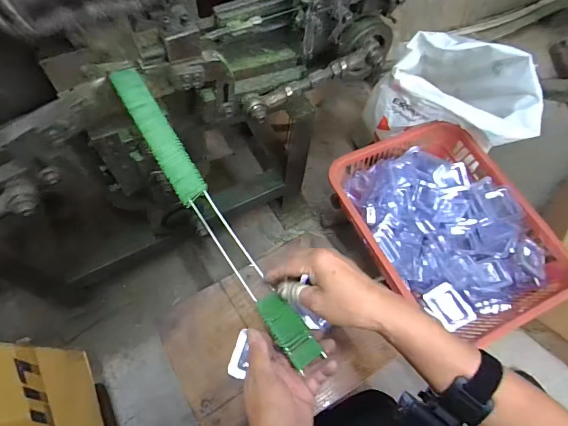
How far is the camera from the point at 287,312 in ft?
1.306

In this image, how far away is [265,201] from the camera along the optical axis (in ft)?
3.906

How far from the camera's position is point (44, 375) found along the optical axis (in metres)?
0.575

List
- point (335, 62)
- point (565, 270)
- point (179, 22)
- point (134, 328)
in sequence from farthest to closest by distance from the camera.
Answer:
point (134, 328) > point (565, 270) > point (335, 62) > point (179, 22)

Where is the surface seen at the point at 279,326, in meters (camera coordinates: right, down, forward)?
(-0.005, 0.122, 0.391)

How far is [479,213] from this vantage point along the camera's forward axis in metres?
0.890

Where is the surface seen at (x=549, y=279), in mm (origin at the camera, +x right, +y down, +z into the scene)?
(610, 153, 838)

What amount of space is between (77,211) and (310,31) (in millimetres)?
902

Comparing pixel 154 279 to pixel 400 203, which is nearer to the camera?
pixel 400 203

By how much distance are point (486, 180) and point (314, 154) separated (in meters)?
0.670

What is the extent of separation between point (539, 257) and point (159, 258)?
38.45 inches

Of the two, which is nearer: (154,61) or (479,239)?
(154,61)

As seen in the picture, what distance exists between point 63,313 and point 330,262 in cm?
95.9

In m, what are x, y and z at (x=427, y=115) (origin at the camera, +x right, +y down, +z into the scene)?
(0.358, -0.244, 0.912)

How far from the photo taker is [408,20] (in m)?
1.543

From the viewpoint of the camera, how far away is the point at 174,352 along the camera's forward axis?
1.849ft

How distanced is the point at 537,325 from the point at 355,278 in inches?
42.09

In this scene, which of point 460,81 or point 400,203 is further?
point 460,81

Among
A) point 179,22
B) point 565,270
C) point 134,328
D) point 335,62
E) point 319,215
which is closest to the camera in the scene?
point 179,22

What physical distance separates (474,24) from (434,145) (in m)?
1.047

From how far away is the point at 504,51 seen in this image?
88.4cm

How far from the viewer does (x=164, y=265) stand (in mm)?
1061

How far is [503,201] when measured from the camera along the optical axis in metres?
0.876
